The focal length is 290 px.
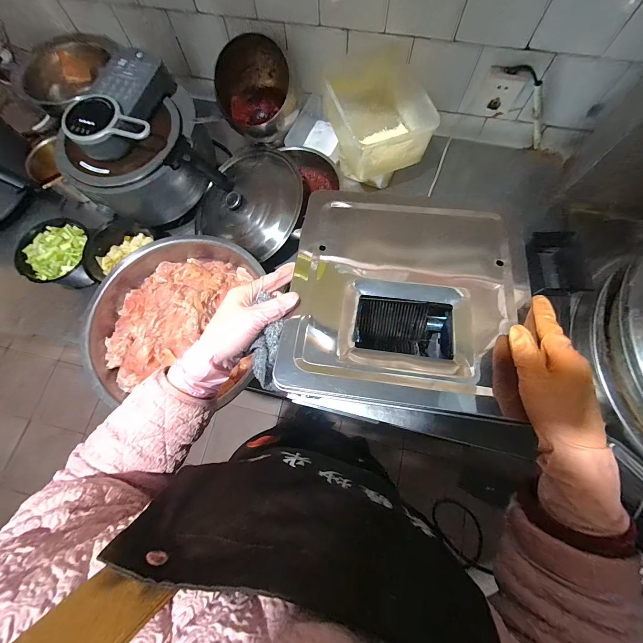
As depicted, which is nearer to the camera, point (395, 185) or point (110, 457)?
point (110, 457)

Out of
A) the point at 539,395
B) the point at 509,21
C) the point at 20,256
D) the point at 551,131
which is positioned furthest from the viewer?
the point at 551,131

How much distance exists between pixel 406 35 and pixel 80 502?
1.002m

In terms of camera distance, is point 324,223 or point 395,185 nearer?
point 324,223

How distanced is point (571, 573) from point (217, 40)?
117.3 centimetres

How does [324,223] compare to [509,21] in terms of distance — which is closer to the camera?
[324,223]

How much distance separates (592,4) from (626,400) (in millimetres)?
794

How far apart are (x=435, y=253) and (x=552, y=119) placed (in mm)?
456

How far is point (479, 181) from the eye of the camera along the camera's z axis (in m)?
0.813

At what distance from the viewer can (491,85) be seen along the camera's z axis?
0.702 meters

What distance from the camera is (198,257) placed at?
0.681m

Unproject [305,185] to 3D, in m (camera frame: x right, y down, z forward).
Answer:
(-0.042, -0.361, 0.771)

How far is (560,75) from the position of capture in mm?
664

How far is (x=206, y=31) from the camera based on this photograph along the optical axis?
2.440 feet

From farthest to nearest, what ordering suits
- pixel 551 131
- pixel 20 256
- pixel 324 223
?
pixel 551 131 > pixel 20 256 > pixel 324 223

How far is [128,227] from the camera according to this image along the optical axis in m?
0.710

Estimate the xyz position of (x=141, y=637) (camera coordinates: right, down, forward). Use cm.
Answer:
(-8.3, 14.7, 13.5)

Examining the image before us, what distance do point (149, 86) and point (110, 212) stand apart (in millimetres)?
286

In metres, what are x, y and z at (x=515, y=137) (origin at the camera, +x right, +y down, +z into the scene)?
(0.549, -0.519, 0.821)

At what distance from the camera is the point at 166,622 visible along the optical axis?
0.142 m

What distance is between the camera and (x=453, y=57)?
0.678m

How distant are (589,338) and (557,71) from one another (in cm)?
61.7

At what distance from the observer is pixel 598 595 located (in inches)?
9.24
